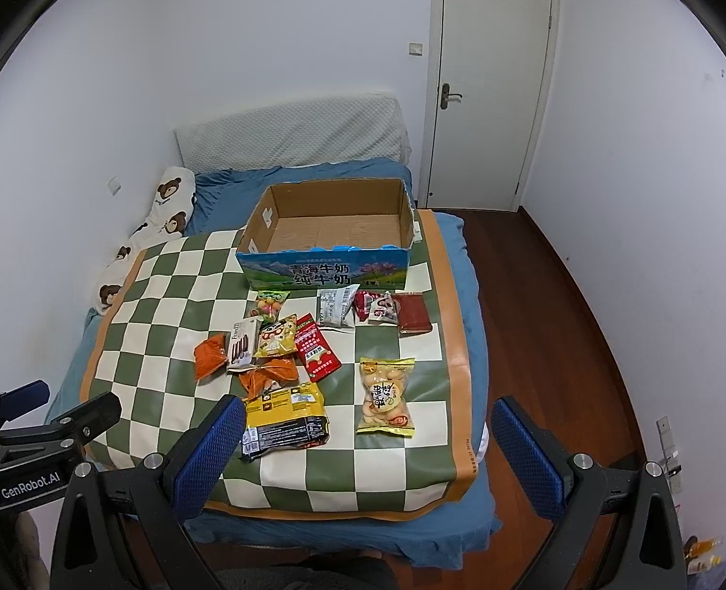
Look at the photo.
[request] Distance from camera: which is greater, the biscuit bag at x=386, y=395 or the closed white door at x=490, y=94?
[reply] The closed white door
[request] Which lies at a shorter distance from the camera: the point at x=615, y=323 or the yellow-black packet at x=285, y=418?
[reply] The yellow-black packet at x=285, y=418
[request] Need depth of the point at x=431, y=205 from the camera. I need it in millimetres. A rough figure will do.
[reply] ~2208 mm
